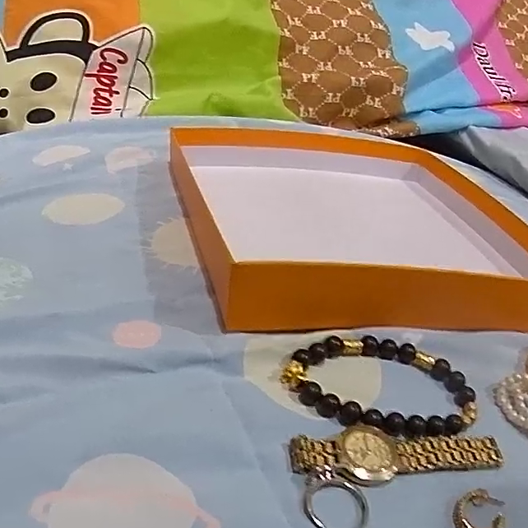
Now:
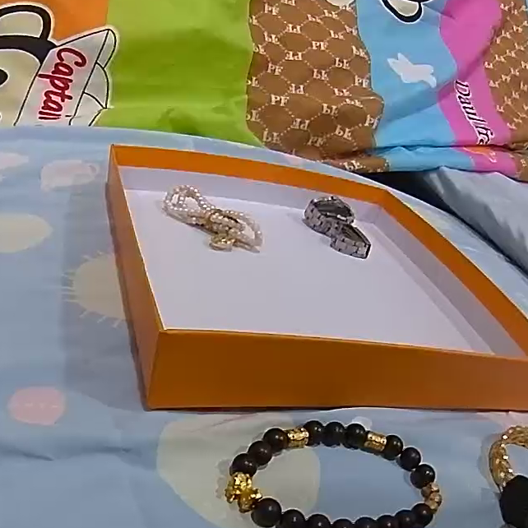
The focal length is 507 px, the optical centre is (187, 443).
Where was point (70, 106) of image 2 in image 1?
[118, 100]
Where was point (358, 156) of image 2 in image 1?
[390, 123]
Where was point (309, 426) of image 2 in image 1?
[365, 339]
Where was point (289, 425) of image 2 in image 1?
[346, 336]
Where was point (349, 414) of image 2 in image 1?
[401, 332]
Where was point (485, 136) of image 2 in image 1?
[508, 94]
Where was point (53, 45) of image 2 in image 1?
[94, 46]
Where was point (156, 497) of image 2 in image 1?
[245, 394]
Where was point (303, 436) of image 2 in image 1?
[358, 345]
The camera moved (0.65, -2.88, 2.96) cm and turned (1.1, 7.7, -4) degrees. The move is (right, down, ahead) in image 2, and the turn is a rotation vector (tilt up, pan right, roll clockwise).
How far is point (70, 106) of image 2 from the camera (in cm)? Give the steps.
Same point in image 1: (118, 100)
Lens distortion: too large to triangulate
Depth by eye ≈ 36.9 cm
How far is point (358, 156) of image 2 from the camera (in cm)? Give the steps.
Same point in image 1: (390, 123)
Lens distortion: too large to triangulate
Depth by eye ≈ 43.5 cm
